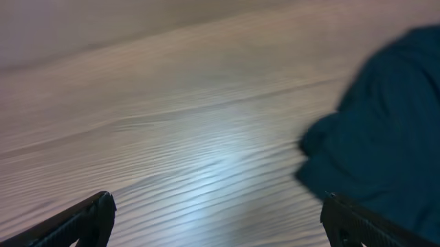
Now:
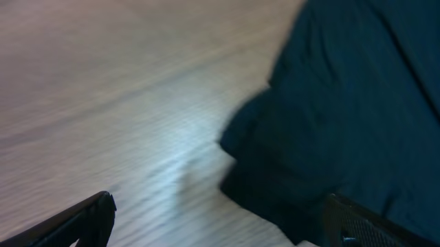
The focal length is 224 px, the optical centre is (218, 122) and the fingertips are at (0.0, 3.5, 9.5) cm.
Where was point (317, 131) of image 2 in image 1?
[371, 149]
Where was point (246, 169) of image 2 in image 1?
[315, 165]
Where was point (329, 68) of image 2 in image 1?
[383, 106]
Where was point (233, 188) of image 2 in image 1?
[306, 177]
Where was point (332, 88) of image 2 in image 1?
[384, 120]
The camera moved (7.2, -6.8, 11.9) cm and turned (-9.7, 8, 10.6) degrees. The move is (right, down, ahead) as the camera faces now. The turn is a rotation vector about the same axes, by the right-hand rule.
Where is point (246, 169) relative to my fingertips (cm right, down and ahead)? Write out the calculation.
Match in image 1: (315, 165)
Lens distortion: small
With the camera's turn undone = (315, 165) rotated by (9.7, -8, -10.6) degrees = (281, 111)
Shift in y = 111 - 169 = -58 px
Pixels from centre = 111 - 122 = -11 px
Depth = (focal length · move down - pixels from centre · move ahead) / shift = (224 · (-6.8) - (-11) · 11.9) / (-58) = (-1523.2 - (-130.9)) / (-58) = -1392.3 / (-58) = 24.0 cm
Right of the camera = (x - centre x) · depth / focal length = (246 - 218) · 24.0 / 224 = 3.0 cm
Down from the camera = (y - centre y) · depth / focal length = (169 - 122) · 24.0 / 224 = 5.0 cm
Offset = (right, down, depth) - fingertips = (3.0, 5.0, 24.0) - (0.0, 3.5, 9.5) = (3.0, 1.5, 14.5) cm
Between the fingers? no
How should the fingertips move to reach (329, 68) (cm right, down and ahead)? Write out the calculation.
Match in image 1: (383, 106)
Lens distortion: small
With the camera's turn undone = (383, 106) rotated by (9.7, -8, -10.6) degrees = (335, 44)
Shift in y = 44 - 68 = -24 px
Pixels from centre = 44 - 122 = -78 px
Depth = (focal length · move down - pixels from centre · move ahead) / shift = (224 · (-6.8) - (-78) · 11.9) / (-24) = (-1523.2 - (-928.2)) / (-24) = -595 / (-24) = 24.8 cm
Right of the camera ≈ 12.5 cm
Down from the camera ≈ -6.1 cm
Offset = (right, down, depth) - fingertips = (12.5, -6.1, 24.8) - (0.0, 3.5, 9.5) = (12.5, -9.6, 15.3) cm
Between the fingers? no
